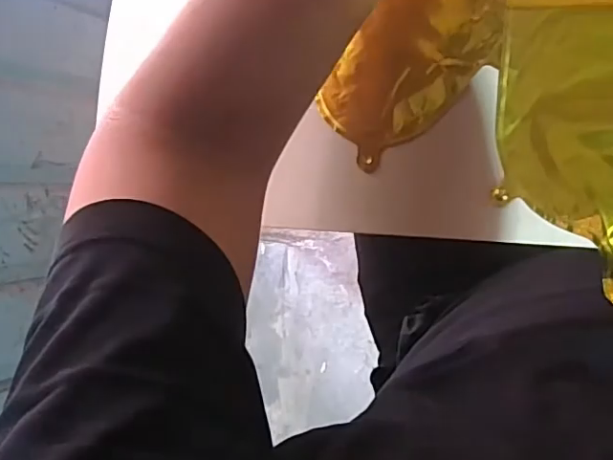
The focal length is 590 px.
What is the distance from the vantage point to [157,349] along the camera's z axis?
0.745 feet

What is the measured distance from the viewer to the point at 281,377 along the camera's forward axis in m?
1.42

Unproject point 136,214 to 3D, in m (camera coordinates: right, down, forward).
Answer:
(-0.076, -0.007, 0.250)

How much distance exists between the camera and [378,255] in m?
0.61

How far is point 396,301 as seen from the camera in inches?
23.62

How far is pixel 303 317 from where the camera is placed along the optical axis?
1.37 metres

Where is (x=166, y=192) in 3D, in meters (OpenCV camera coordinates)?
(-0.064, -0.016, 0.259)

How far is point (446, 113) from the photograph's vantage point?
1.255 feet

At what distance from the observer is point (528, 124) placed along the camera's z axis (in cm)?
35.6

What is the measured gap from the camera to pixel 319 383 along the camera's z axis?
1.36 meters

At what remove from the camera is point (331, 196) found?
416 mm

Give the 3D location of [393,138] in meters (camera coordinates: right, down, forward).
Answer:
(0.059, -0.063, 0.399)
